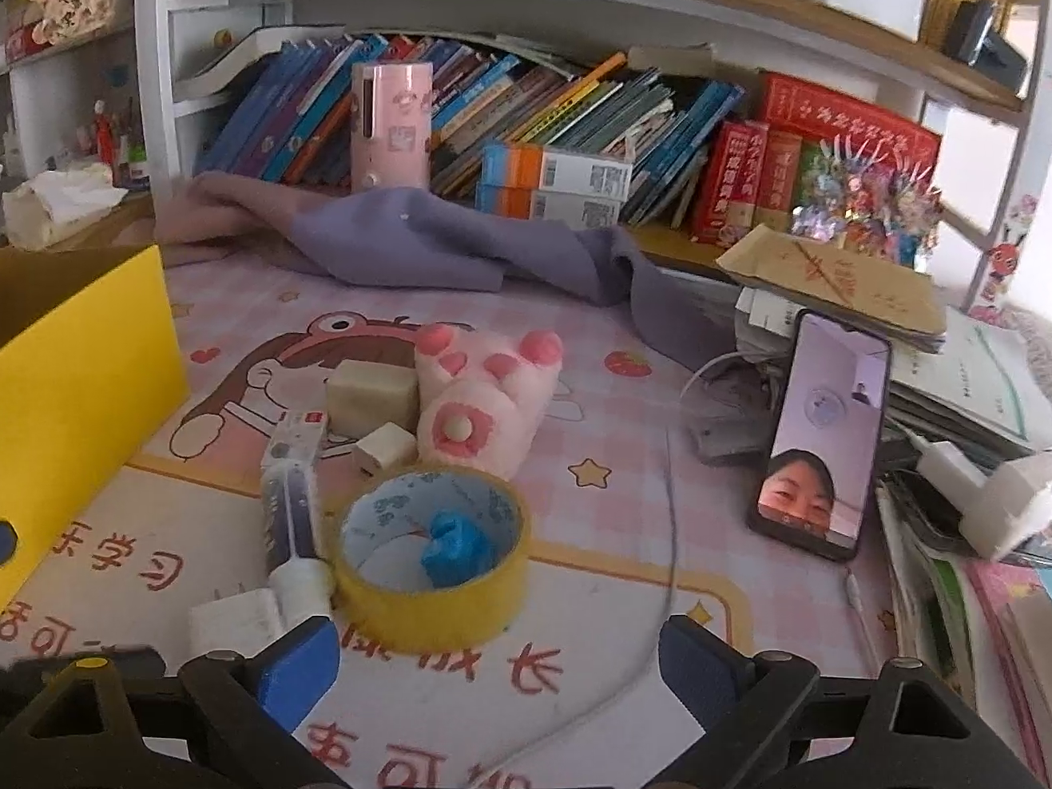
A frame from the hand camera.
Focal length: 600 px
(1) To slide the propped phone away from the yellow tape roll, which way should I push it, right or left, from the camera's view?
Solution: Right
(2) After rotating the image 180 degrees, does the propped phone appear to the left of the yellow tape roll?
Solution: Yes
